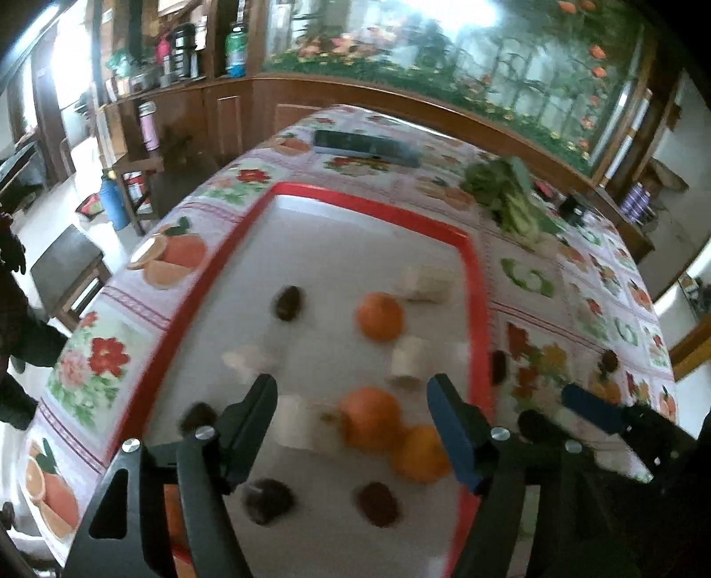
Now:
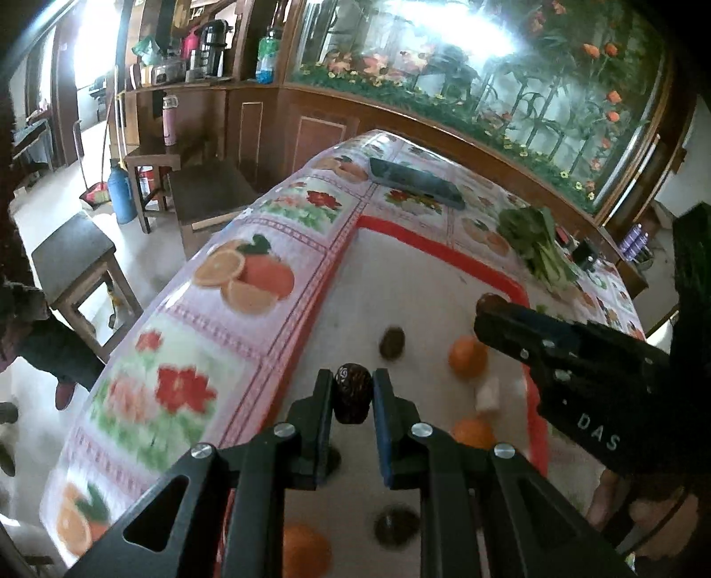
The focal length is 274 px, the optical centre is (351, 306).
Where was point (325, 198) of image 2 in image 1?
[256, 174]
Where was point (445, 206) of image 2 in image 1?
[395, 166]
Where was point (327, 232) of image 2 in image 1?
[248, 204]
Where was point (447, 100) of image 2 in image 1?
[423, 70]
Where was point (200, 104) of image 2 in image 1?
[178, 106]
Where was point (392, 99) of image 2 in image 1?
[366, 76]
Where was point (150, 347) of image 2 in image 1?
[88, 326]
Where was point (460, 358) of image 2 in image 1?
[365, 315]
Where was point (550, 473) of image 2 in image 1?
hidden
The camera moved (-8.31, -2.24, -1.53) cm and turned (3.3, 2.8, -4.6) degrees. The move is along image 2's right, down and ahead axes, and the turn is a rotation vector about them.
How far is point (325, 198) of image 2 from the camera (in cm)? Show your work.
Match in image 1: (256, 174)
Lens distortion: too large to triangulate
Estimated depth ≈ 30.1 cm
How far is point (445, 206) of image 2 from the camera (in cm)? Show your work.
Match in image 1: (395, 166)
Lens distortion: too large to triangulate
Estimated depth ≈ 38.9 cm
